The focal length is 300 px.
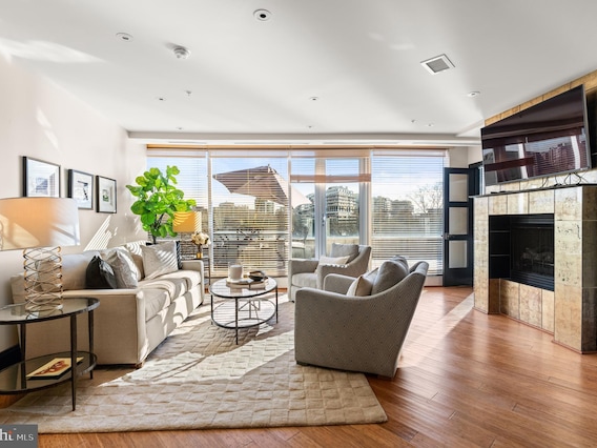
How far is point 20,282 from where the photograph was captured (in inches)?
96.7

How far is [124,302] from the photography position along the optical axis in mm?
2445

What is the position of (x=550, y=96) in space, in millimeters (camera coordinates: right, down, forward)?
(2687, -1363, 3225)

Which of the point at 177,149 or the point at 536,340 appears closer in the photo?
the point at 536,340

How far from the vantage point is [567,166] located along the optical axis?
2.98 metres

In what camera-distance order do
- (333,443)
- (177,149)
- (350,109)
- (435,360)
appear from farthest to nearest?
1. (177,149)
2. (350,109)
3. (435,360)
4. (333,443)

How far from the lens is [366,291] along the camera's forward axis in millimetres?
2395

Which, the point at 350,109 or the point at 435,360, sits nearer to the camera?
the point at 435,360

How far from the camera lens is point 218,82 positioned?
9.92 ft

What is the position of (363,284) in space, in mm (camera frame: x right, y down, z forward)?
(513, 479, 2411)

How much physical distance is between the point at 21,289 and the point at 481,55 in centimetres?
421

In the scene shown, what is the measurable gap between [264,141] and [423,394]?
155 inches

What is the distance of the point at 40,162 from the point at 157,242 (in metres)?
2.27

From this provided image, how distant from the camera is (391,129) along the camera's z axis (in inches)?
182

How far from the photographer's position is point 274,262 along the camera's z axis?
549cm

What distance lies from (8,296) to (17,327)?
0.28 meters

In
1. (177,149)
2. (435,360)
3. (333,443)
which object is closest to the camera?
(333,443)

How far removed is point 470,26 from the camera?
214 cm

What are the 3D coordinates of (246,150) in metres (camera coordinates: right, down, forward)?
(-0.92, -1.29, 5.40)

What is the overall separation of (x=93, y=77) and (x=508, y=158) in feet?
15.0

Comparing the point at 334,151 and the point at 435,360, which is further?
the point at 334,151

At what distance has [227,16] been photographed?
2015 mm

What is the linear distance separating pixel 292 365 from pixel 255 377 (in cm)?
33
